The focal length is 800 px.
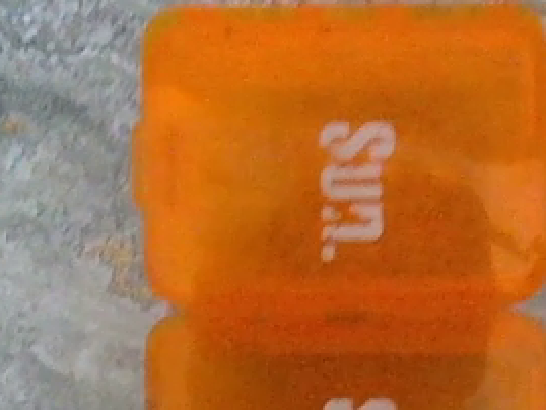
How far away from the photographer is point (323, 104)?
74 mm

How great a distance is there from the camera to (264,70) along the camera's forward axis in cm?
7.5

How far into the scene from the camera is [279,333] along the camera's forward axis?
7.1 cm

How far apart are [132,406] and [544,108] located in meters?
0.059

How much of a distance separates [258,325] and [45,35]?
0.052 m

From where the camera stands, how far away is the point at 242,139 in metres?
0.074

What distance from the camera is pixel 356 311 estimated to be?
0.070m

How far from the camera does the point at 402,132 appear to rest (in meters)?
0.073

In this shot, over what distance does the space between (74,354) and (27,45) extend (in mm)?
38

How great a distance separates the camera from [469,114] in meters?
0.073

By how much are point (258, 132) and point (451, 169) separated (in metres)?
0.018

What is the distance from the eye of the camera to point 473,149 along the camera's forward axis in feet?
0.237

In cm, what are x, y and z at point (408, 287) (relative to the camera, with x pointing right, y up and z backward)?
(1.2, -0.7, -7.0)

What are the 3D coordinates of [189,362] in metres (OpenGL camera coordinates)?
(-0.007, -0.014, -0.072)

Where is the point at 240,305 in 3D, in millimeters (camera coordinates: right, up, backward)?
(-3, -9, -71)

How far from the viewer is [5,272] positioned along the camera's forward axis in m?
0.100

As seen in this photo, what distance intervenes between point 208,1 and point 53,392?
52 mm

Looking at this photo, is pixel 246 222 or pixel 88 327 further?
pixel 88 327

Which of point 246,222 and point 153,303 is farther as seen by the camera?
point 153,303
